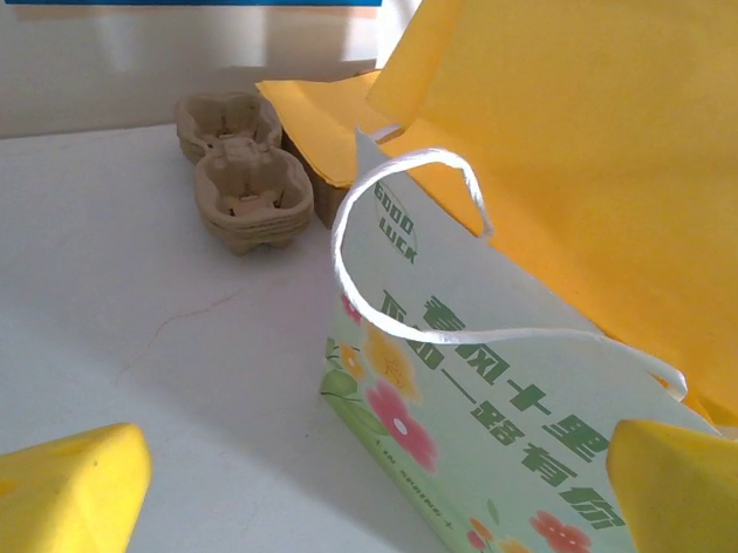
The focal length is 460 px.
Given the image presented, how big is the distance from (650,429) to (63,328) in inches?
16.97

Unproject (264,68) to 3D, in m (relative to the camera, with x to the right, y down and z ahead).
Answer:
(-0.139, -0.276, 0.606)

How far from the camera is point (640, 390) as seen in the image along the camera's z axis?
0.455ft

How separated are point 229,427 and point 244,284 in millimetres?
141

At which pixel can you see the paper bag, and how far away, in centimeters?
(463, 381), 20.3 centimeters

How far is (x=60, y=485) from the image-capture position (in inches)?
2.77

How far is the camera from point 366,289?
24.2cm

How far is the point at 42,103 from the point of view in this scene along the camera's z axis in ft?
1.727

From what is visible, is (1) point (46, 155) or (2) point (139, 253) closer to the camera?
(2) point (139, 253)

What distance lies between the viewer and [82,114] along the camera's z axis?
21.75 inches

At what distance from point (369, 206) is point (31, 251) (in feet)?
1.268

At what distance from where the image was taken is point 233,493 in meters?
0.329

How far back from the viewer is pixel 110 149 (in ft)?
1.745

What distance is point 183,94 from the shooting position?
0.586 meters

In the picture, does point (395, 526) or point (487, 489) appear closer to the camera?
point (487, 489)

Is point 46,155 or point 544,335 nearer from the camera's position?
point 544,335

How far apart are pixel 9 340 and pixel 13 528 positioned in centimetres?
39.3

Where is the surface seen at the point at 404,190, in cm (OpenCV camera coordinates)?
(1.4, -3.3, 17.6)
